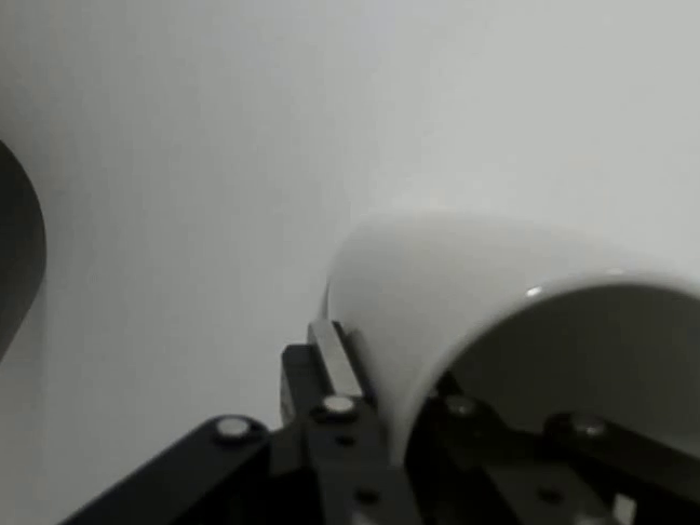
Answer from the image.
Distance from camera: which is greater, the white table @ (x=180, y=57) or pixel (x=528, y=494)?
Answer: The white table @ (x=180, y=57)
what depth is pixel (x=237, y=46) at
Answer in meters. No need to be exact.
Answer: 0.20 metres
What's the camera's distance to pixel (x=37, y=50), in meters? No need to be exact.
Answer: 0.19 metres
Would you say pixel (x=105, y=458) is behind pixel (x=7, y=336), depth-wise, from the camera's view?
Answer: Yes
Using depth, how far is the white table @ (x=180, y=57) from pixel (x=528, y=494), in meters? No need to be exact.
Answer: 0.15 metres
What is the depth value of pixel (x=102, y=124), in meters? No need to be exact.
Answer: 0.20 metres
